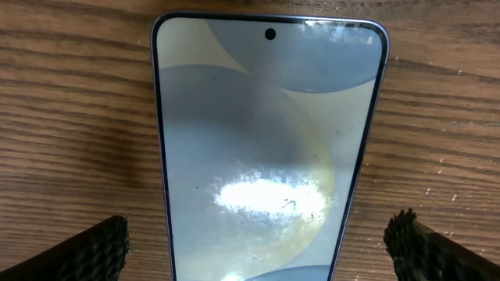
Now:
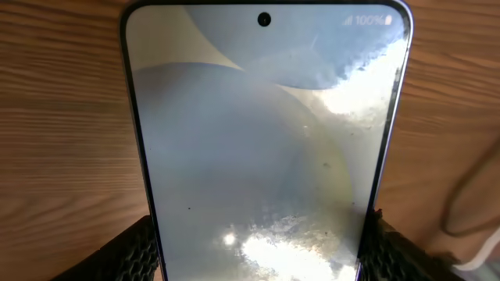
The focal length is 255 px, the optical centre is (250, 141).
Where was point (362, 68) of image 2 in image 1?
moved
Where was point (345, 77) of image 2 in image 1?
moved
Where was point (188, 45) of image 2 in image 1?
moved
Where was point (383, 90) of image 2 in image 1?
moved
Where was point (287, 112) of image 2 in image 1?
moved
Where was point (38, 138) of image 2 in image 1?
out of view
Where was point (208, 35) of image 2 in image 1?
moved
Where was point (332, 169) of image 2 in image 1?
moved
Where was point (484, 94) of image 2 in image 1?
out of view
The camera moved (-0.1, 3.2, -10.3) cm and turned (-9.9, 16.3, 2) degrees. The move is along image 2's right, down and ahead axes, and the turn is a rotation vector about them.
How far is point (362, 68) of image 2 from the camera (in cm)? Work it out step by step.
Same point in image 1: it moved, so can't triangulate
Depth by eye ≈ 6.9 cm
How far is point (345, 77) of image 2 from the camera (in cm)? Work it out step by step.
Same point in image 1: it moved, so can't triangulate
Depth by eye ≈ 7.0 cm
